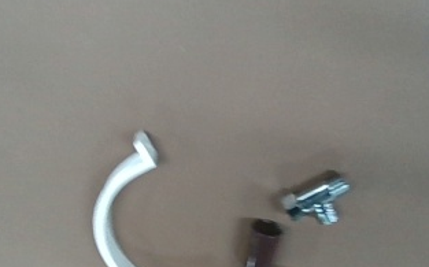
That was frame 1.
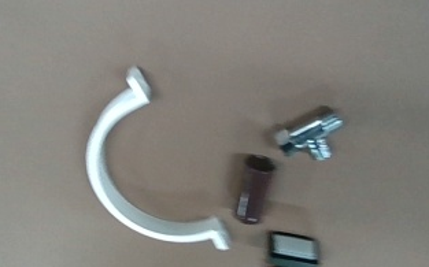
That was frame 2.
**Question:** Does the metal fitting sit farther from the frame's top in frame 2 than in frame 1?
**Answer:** no

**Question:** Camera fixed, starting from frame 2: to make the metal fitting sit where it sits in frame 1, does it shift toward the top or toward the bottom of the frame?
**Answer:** toward the bottom

